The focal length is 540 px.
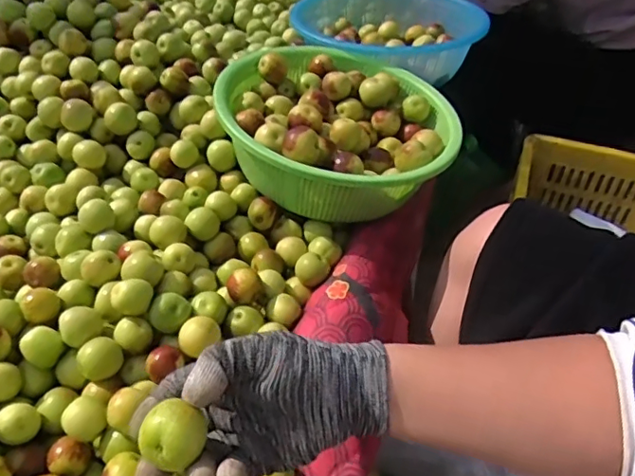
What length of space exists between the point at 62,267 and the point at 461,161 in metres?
0.723

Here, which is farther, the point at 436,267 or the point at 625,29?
the point at 436,267

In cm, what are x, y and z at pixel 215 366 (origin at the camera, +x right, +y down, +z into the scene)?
(-5.8, 7.3, 30.5)

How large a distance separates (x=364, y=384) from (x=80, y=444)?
23.7cm

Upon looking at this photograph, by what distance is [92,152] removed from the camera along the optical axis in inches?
24.28

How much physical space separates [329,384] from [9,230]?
0.437 meters

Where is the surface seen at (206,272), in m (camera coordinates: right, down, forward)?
(-0.110, 0.034, 0.531)

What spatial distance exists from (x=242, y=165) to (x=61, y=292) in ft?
0.755

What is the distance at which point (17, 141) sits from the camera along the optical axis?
659mm

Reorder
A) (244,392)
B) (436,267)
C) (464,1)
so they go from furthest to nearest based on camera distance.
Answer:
(436,267)
(464,1)
(244,392)

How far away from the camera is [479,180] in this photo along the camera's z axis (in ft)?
3.431

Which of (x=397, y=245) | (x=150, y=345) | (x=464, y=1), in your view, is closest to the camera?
(x=150, y=345)

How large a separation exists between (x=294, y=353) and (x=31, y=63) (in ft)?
1.903

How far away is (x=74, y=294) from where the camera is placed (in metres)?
0.486

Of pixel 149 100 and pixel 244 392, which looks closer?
pixel 244 392

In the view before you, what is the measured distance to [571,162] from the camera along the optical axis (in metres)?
0.967

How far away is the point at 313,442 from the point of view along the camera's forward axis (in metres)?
0.323

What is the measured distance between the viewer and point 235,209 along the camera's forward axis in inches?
23.01

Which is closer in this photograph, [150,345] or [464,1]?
[150,345]

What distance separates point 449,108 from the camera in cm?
66.3

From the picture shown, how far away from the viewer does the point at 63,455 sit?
0.403 m

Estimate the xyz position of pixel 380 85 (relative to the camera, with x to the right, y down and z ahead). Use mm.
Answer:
(77, -185, 654)

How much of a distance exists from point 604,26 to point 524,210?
622 millimetres
